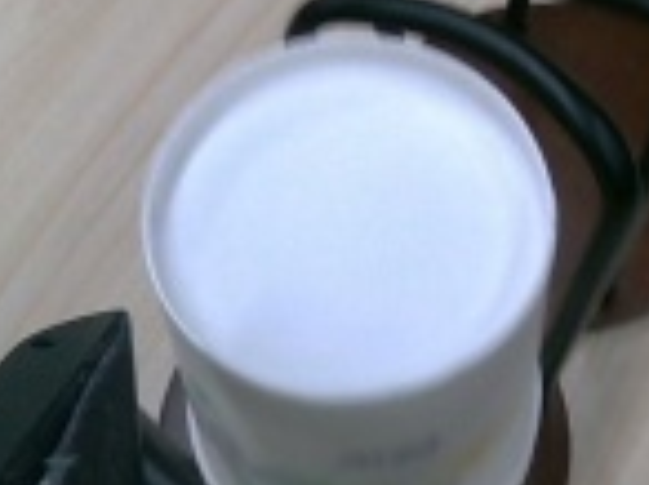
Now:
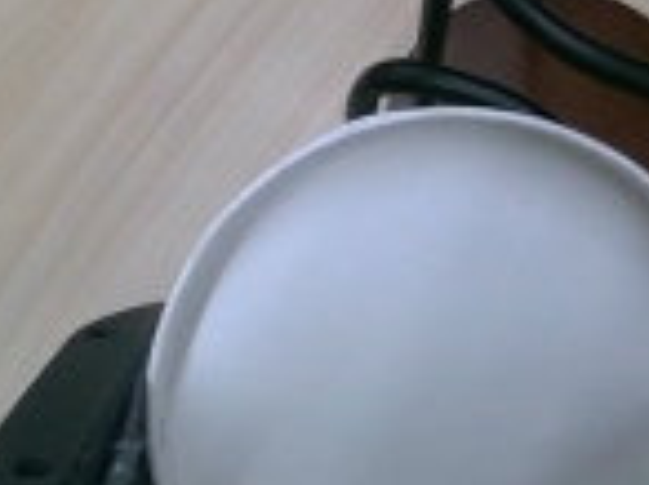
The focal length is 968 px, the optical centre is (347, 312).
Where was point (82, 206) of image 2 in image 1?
[57, 253]
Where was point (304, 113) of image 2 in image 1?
hidden
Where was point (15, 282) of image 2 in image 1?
out of view
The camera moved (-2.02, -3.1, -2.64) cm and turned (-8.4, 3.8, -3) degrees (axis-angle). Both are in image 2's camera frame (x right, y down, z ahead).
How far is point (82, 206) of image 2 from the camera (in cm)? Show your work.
Same point in image 1: (57, 253)
Lens distortion: small
With the camera's turn undone = (57, 253) rotated by (8.4, -3.8, 3) degrees = (-14, 88)
Parallax in y = 88 - 206 = -118 px
Pixels from centre = 88 - 312 = -224 px
Depth = (focal length * move down - pixels from centre * move ahead) / parallax = (968 * (-3.1) - (-224) * (-2.64)) / (-118) = (-3000.8 - 591.36) / (-118) = -3592.16 / (-118) = 30.4 cm
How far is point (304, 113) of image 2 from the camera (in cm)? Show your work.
Same point in image 1: hidden, so can't triangulate
Depth: about 31.0 cm
